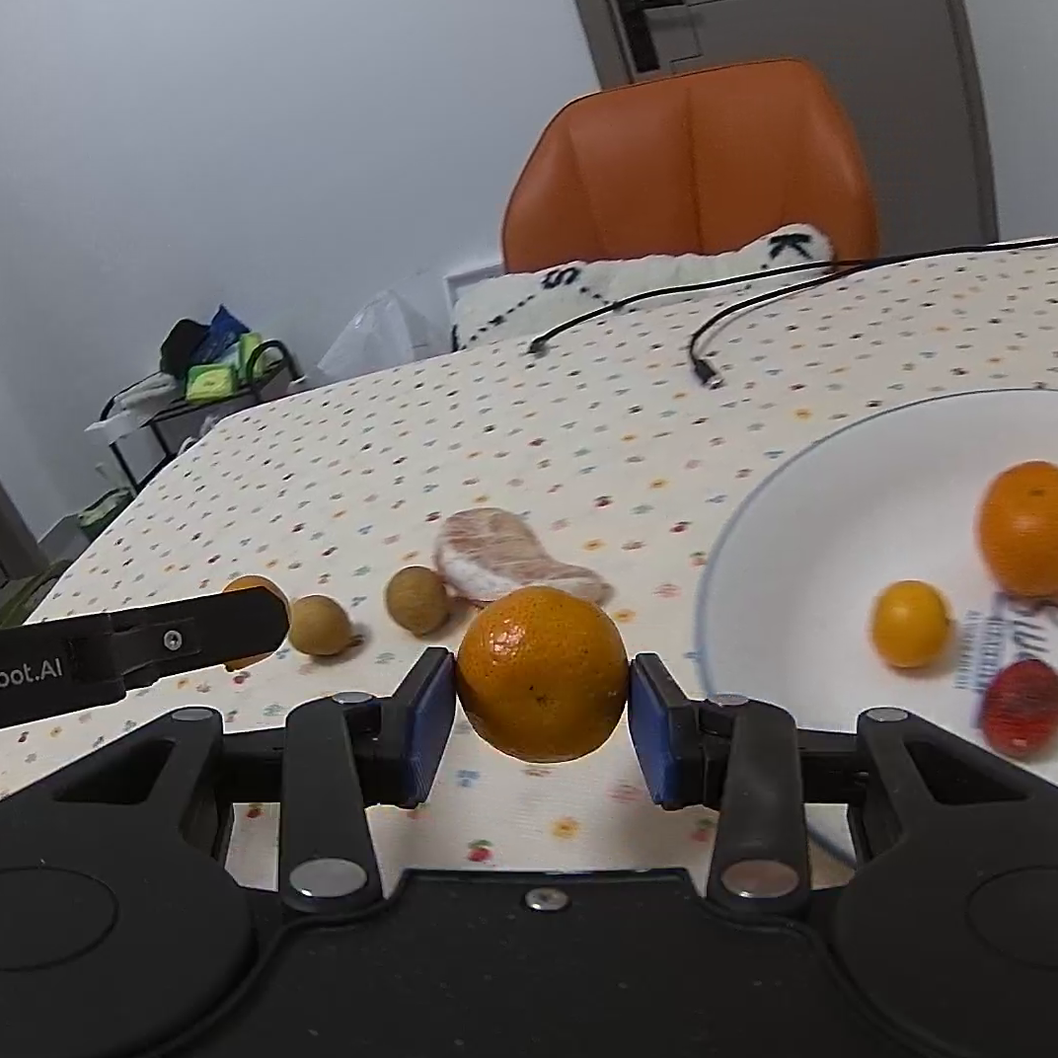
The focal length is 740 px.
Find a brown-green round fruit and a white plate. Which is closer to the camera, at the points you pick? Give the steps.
Brown-green round fruit: pixel (417, 597), depth ≈ 27.7 cm
White plate: pixel (872, 503), depth ≈ 23.8 cm
Comparison: 23.8 < 27.7
Answer: white plate
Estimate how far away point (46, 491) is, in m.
2.401
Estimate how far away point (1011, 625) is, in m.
0.192
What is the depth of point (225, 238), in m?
1.790
